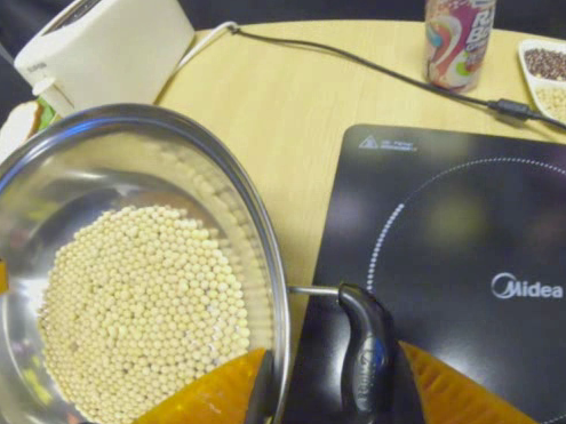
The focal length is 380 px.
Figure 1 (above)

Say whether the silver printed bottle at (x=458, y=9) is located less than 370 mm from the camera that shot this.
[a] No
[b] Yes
[b]

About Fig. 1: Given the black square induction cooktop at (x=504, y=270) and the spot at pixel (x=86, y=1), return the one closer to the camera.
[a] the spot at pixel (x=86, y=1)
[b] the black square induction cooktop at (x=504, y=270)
[b]

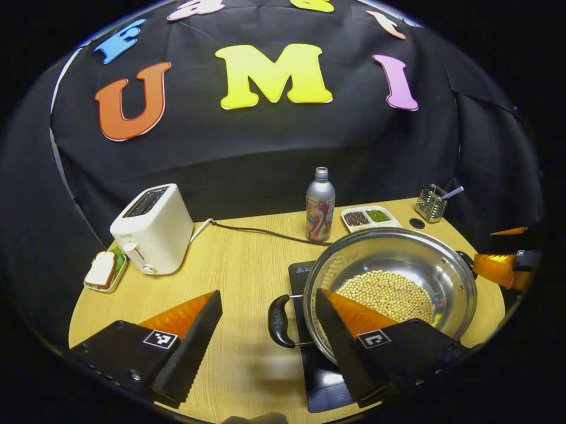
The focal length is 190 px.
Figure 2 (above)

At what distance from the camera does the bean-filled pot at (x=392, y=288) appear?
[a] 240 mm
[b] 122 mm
[a]

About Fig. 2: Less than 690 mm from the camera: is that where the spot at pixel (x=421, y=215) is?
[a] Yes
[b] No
[a]

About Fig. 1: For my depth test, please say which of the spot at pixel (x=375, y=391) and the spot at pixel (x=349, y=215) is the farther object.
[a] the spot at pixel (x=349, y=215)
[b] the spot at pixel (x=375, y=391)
[a]

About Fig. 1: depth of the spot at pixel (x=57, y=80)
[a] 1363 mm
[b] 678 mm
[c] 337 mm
[c]

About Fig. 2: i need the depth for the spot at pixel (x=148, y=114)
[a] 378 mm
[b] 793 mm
[a]

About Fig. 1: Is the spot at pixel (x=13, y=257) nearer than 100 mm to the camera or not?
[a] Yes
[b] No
[b]

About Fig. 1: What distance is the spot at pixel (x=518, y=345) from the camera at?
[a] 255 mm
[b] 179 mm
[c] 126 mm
[b]

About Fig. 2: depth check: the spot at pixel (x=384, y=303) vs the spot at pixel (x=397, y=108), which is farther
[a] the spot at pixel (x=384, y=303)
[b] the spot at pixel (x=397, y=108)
[b]

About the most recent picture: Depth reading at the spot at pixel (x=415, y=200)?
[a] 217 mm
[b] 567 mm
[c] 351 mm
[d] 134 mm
[b]

